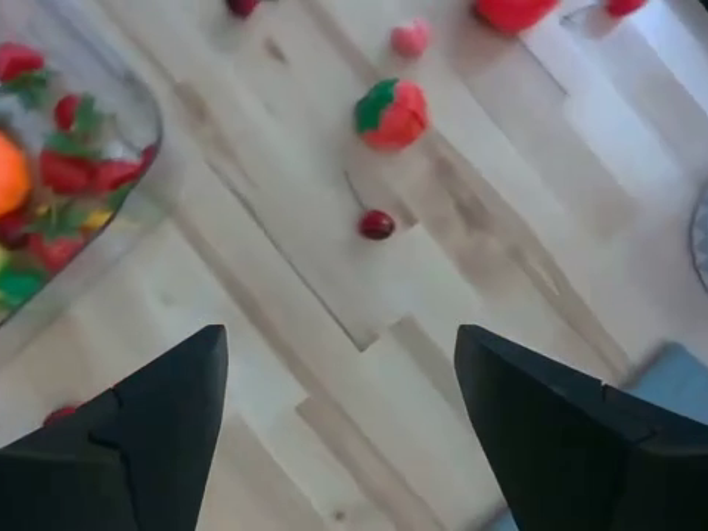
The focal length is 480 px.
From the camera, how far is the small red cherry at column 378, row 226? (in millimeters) 315
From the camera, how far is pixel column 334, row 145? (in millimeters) 331
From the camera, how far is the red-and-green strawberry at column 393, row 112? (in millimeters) 296
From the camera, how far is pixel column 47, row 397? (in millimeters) 291
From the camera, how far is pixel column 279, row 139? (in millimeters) 325
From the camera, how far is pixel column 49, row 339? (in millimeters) 293
